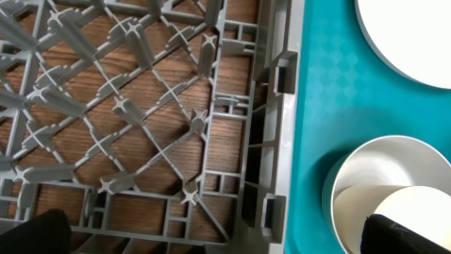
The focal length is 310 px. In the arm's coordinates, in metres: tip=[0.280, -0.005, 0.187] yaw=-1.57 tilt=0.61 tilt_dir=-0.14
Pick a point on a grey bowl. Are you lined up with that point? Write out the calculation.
Grey bowl: at (367, 160)
Where the gripper would land if lowered vertically: (195, 185)
Offset right in the image ~ 0.162 m
Offset up in the image ~ 0.024 m
Image right, in the arm's axes = (cos(yaw), sin(yaw)) = (cos(-1.57), sin(-1.57)) = (0.001, -1.000)
Image up, in the arm's axes = (-sin(yaw), cos(yaw)) = (1.000, 0.001)
Move = offset right * image right + offset up * image up = 0.162 * (0.001, -1.000) + 0.024 * (1.000, 0.001) = (0.024, -0.162) m
New position = tip + move = (0.280, -0.005) + (0.024, -0.162) = (0.304, -0.167) m
Distance to move = sqrt(0.024**2 + (-0.162)**2) = 0.164 m
Lined up (within 0.02 m)? 0.164 >= 0.02, so no
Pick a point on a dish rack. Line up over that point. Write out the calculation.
Dish rack: at (104, 89)
Where the gripper would land if lowered vertically: (195, 185)
Offset right in the image ~ -0.082 m
Offset up in the image ~ 0.083 m
Image right, in the arm's axes = (cos(yaw), sin(yaw)) = (cos(-1.57), sin(-1.57)) = (0.001, -1.000)
Image up, in the arm's axes = (-sin(yaw), cos(yaw)) = (1.000, 0.001)
Move = offset right * image right + offset up * image up = -0.082 * (0.001, -1.000) + 0.083 * (1.000, 0.001) = (0.083, 0.082) m
New position = tip + move = (0.280, -0.005) + (0.083, 0.082) = (0.363, 0.077) m
Distance to move = sqrt(0.083**2 + 0.082**2) = 0.117 m
Already lined up (within 0.02 m)? 0.117 >= 0.02, so no
